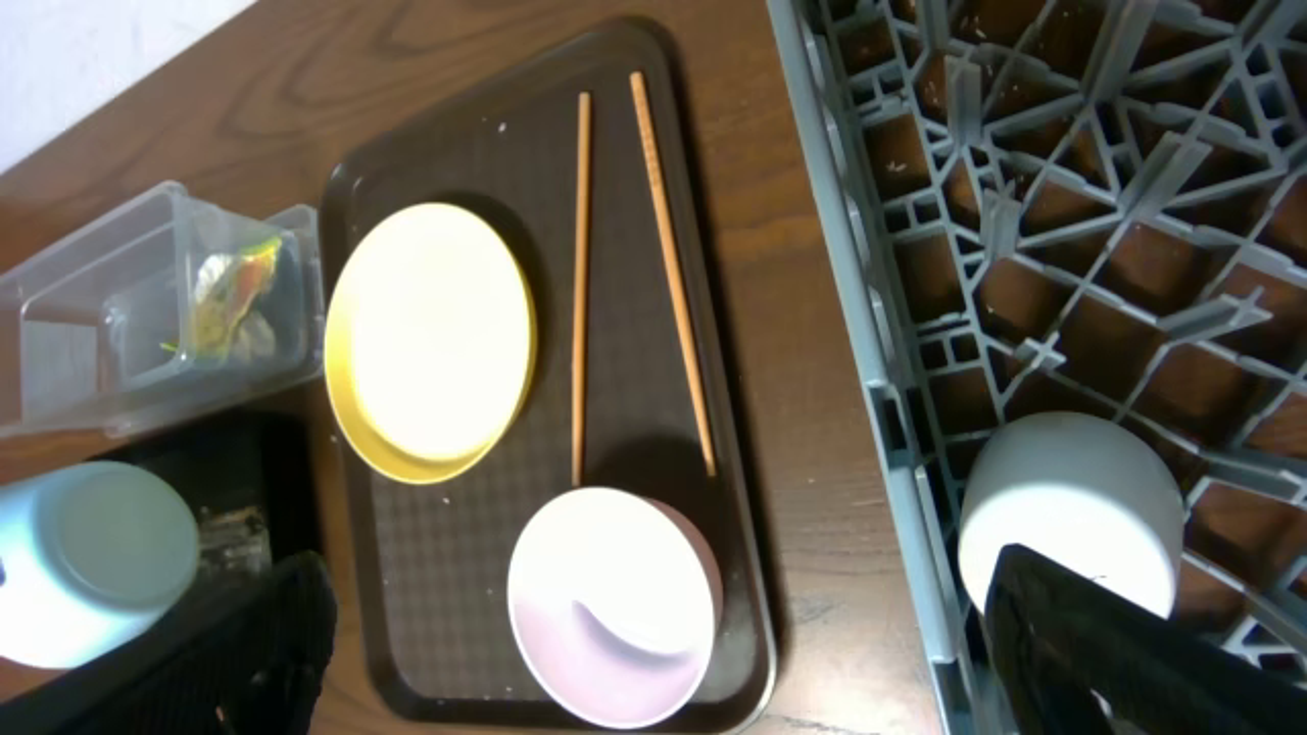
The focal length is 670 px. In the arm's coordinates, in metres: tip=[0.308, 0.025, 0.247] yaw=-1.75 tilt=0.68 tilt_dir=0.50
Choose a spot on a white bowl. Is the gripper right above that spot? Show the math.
White bowl: pixel (615, 578)
Going straight down, the gripper lands at: (888, 476)
Offset right in the image ≈ -0.150 m
Offset up in the image ≈ -0.065 m
Image right, in the arm's axes = (cos(yaw), sin(yaw)) = (cos(-1.75), sin(-1.75)) = (-0.178, -0.984)
Image up, in the arm's axes = (-sin(yaw), cos(yaw)) = (0.984, -0.178)
Move = offset right * image right + offset up * image up = -0.150 * (-0.178, -0.984) + (-0.065) * (0.984, -0.178) = (-0.037, 0.159) m
Goal = tip + move = (0.308, 0.025) + (-0.037, 0.159) = (0.271, 0.184) m
Length of the move = sqrt((-0.037)^2 + 0.159^2) = 0.163 m
Lined up (within 0.02 m)? 0.163 >= 0.02, so no
